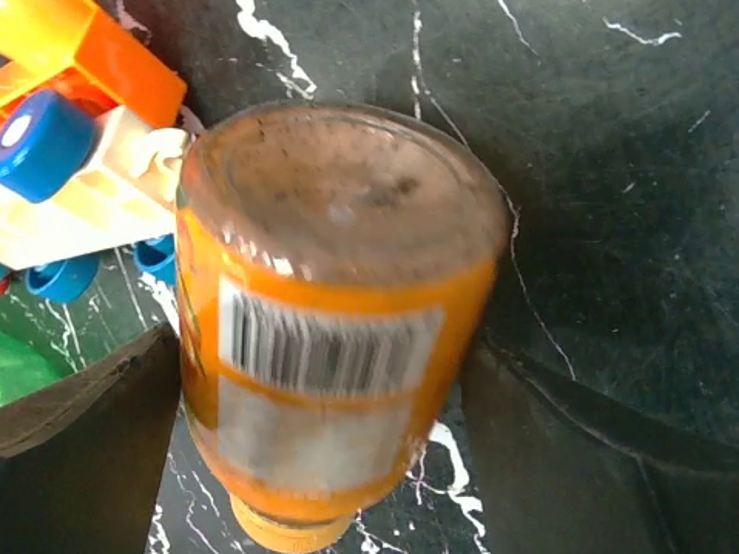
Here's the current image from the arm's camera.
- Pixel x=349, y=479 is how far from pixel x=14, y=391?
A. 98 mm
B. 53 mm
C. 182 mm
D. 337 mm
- C. 182 mm
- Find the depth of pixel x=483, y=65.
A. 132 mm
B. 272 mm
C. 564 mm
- A. 132 mm
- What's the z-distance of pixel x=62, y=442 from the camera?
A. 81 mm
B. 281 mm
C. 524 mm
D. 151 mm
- A. 81 mm
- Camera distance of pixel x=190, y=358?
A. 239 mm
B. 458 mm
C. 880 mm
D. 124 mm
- D. 124 mm
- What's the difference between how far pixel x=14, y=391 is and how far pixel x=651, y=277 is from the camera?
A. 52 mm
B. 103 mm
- B. 103 mm
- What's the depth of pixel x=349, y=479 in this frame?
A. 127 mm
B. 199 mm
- A. 127 mm
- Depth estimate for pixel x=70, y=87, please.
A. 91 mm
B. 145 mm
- B. 145 mm
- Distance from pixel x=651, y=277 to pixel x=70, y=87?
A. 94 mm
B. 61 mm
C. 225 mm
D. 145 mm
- D. 145 mm
